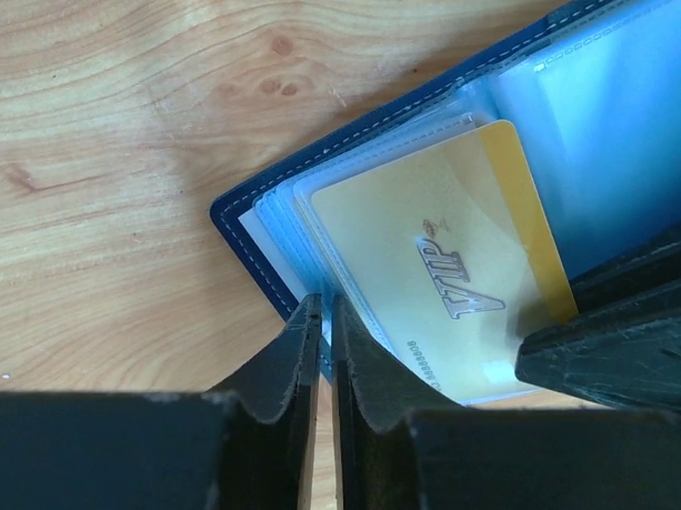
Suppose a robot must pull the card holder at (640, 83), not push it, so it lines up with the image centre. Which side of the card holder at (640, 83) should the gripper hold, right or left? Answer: left
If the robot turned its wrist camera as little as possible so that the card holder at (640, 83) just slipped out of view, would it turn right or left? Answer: left
